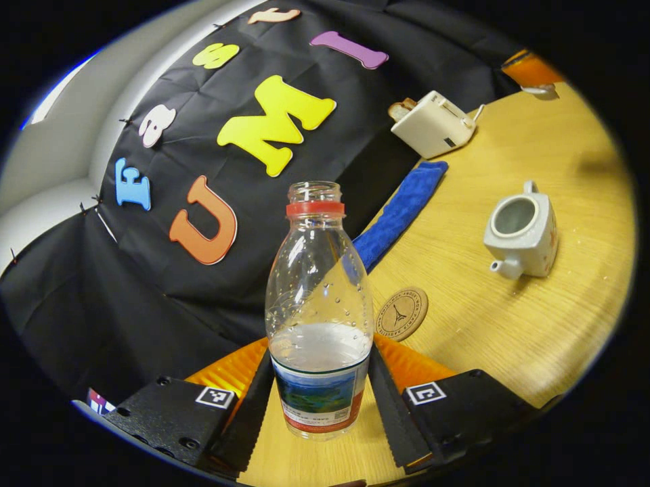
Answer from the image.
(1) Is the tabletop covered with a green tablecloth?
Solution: No, the tabletop is bare light-coloured wood.
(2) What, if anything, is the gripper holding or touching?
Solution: The gripper is holding a clear plastic bottle between its fingers.
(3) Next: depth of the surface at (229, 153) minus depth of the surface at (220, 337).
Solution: -10.7 cm.
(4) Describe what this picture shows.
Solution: A fisheye view shows a gripper with a clear, open plastic bottle between its fingers over a wooden table holding a white teapot without a lid, a toaster, a blue cloth and a round coaster, beside a black fabric backdrop with colourful letters.
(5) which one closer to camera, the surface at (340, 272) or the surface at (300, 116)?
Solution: The surface at (340, 272).
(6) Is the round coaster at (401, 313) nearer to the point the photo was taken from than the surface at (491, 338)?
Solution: Nope.
